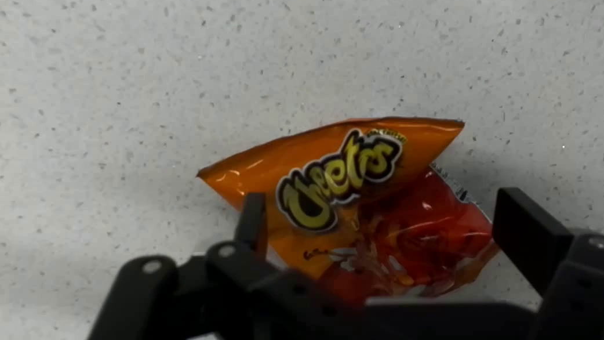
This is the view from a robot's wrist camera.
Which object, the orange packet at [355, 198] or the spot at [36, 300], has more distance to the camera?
The spot at [36, 300], it's more distant.
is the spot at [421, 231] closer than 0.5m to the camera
Yes
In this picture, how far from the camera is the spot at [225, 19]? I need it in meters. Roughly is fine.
0.20m or so.
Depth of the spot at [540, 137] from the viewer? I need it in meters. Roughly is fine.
Roughly 0.23m.
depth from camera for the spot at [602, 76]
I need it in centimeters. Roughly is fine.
Roughly 22cm from the viewpoint.
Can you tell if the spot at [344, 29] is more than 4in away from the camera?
Yes
